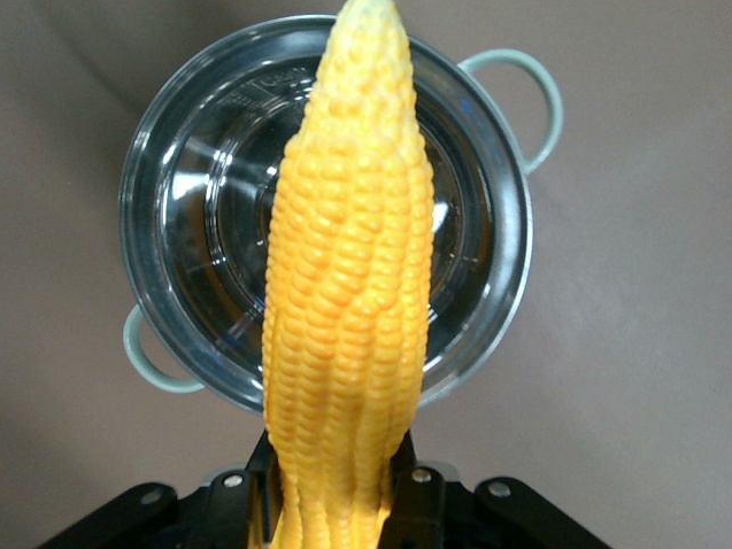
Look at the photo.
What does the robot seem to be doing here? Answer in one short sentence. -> It seems to be holding an ear of corn over a pot, perhaps to put it in or after taking it out.
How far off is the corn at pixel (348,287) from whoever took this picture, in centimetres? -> 10.4
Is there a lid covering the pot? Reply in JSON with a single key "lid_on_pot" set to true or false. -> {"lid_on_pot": false}
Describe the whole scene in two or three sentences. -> A black gripper at the bottom of the view holds a large yellow ear of corn. Behind the corn is a shiny, round metal pot with two pale green handles. The pot sits on a plain grayish-brown surface.
